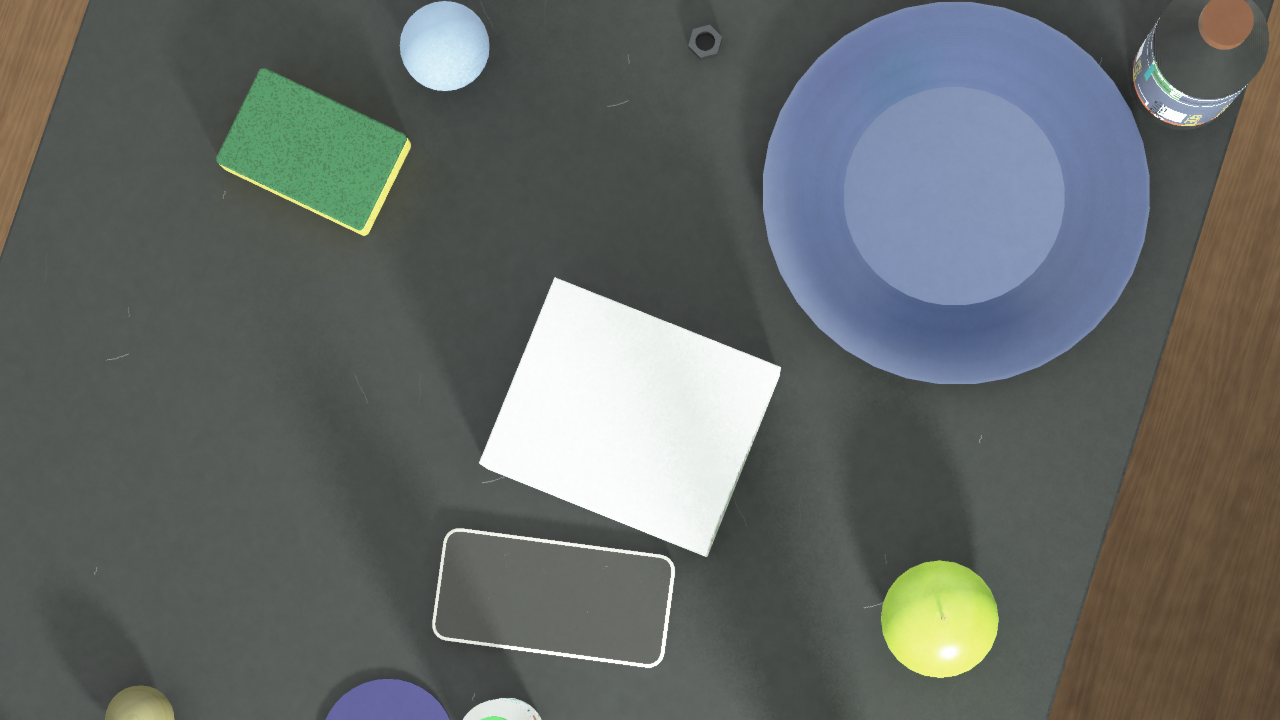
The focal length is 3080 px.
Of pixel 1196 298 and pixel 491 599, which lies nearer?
pixel 491 599

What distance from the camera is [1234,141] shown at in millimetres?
2750

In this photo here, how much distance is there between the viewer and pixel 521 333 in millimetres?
1961

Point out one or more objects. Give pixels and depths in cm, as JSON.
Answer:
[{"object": "phone", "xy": [553, 597], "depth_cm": 193.7}, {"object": "sponge", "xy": [313, 151], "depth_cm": 194.5}]

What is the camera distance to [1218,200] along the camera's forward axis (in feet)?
9.01

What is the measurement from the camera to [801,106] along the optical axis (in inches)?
76.79

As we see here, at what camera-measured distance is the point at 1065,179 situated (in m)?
1.95

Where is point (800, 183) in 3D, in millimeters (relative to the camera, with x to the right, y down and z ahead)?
(102, -112, 1951)

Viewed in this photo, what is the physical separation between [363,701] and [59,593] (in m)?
0.21

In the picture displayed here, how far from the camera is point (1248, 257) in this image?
2740 mm

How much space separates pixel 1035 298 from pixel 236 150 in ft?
1.69

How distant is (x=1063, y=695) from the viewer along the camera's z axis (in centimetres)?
271.0

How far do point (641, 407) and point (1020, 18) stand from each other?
0.35m

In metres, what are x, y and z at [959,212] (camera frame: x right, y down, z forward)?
(0.203, -0.094, 1.955)

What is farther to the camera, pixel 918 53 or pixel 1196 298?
pixel 1196 298

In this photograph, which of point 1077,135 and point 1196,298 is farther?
point 1196,298

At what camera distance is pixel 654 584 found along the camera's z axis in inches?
76.20

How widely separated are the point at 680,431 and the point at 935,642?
20.1cm
